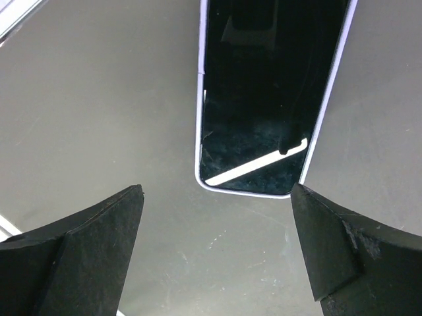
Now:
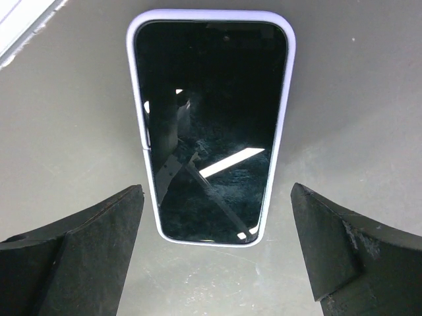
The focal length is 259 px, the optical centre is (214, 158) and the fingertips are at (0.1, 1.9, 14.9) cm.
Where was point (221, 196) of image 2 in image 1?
[267, 134]
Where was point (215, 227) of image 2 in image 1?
[255, 173]
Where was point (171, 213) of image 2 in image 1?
[213, 153]
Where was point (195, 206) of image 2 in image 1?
[239, 145]
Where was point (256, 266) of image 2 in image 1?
[285, 231]
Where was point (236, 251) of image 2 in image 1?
[268, 210]
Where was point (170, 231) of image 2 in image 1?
[207, 176]
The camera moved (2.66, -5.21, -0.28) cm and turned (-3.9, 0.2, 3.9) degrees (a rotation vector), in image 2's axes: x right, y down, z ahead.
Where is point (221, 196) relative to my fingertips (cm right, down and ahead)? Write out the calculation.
Match in image 1: (267, 134)
Lens distortion: small
Corrected for the turn = (267, 134) rotated by (3.9, -0.2, -3.9) degrees = (264, 113)
Parallax in y = 113 - 196 = -83 px
Pixels from centre = 113 - 158 = -45 px
Depth = (focal length * move down - pixels from centre * move ahead) / parallax = (259 * (-5.21) - (-45) * (-0.28)) / (-83) = (-1349.39 - 12.6) / (-83) = -1361.99 / (-83) = 16.4 cm
Right of the camera = (x - centre x) * depth / focal length = (221 - 214) * 16.4 / 259 = 0.4 cm
Down from the camera = (y - centre y) * depth / focal length = (196 - 158) * 16.4 / 259 = 2.4 cm
From the fingertips = (right, down, depth) - fingertips = (0.4, 2.4, 16.4) - (0.1, 1.9, 14.9) = (0.3, 0.5, 1.5) cm
Between the fingers? maybe
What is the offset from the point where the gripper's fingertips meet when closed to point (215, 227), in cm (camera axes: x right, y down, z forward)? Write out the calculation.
Match in image 1: (255, 173)
Lens distortion: small
Corrected for the turn = (255, 173) rotated by (3.9, -0.2, -3.9) degrees = (254, 153)
Parallax in y = 153 - 227 = -74 px
Pixels from centre = 153 - 158 = -5 px
Depth = (focal length * move down - pixels from centre * move ahead) / parallax = (259 * (-5.21) - (-5) * (-0.28)) / (-74) = (-1349.39 - 1.4) / (-74) = -1350.79 / (-74) = 18.3 cm
Right of the camera = (x - centre x) * depth / focal length = (215 - 214) * 18.3 / 259 = 0.1 cm
Down from the camera = (y - centre y) * depth / focal length = (227 - 158) * 18.3 / 259 = 4.9 cm
From the fingertips = (right, down, depth) - fingertips = (0.1, 4.9, 18.3) - (0.1, 1.9, 14.9) = (0.0, 3.0, 3.4) cm
Between the fingers? no
